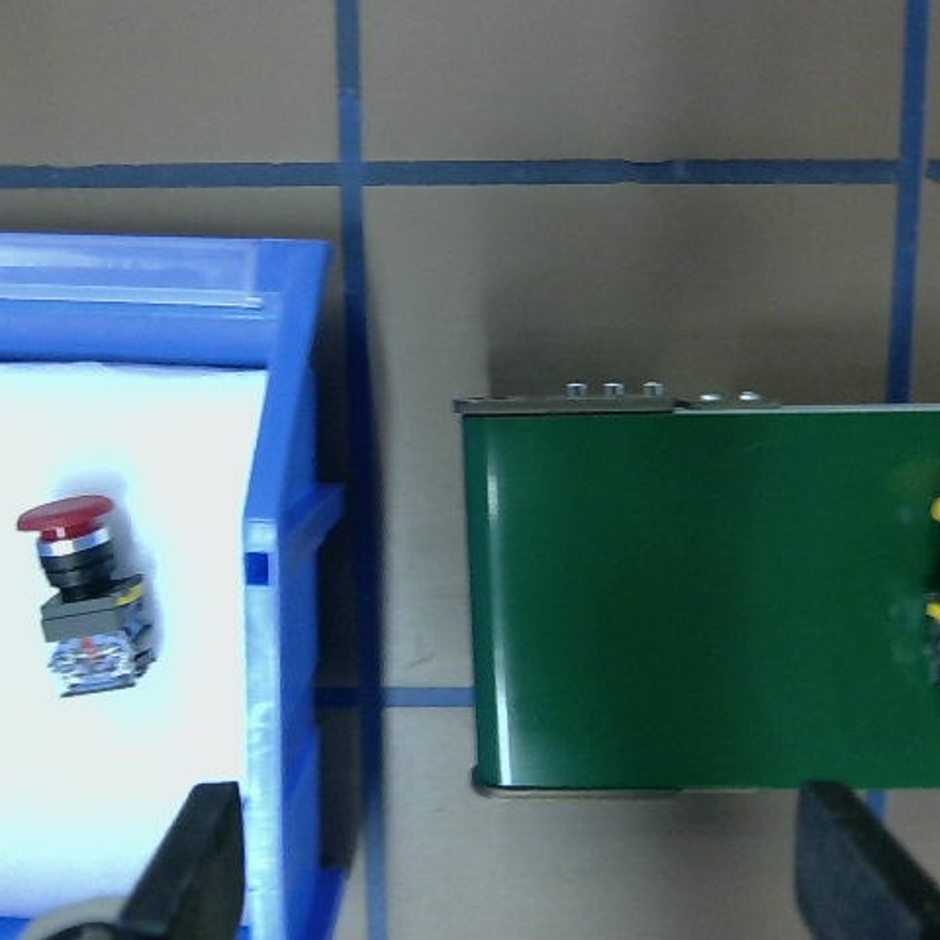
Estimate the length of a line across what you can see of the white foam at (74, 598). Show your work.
True span ≈ 24.6 cm
Edge pixels: (64, 902), (83, 365)
Apparent span = √((83 - 64)² + (902 - 365)²) = 537 px
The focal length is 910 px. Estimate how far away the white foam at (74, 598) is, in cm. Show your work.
Depth = focal length · true span / apparent span = 910 · 24.6 / 537 = 41.7 cm
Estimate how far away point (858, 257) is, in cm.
39.5
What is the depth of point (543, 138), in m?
0.391
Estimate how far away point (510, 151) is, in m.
0.393
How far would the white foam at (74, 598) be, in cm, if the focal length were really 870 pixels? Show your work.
Depth = focal length · true span / apparent span = 870 · 24.6 / 537 = 39.9 cm
